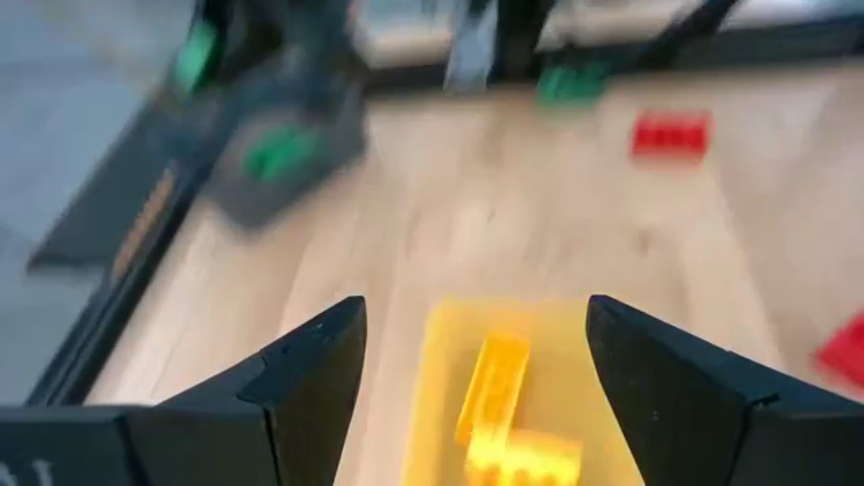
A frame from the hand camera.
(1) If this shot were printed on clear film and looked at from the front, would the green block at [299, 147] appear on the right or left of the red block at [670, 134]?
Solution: Left.
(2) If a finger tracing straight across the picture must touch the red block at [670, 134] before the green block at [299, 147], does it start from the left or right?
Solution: Right.
